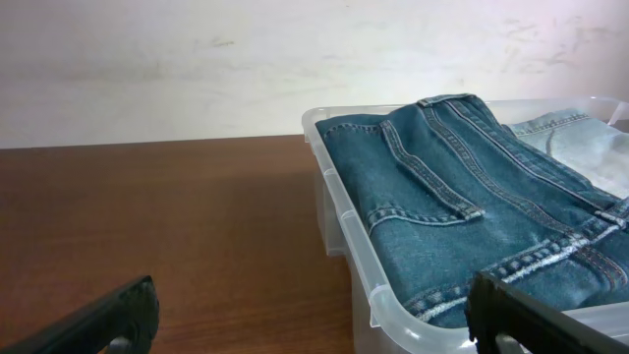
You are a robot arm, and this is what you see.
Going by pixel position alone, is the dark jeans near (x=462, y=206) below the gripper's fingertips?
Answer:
No.
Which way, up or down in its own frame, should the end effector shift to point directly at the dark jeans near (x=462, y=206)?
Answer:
It's down in the gripper's frame.
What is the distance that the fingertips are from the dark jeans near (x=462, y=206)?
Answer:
15.7 cm in a straight line.
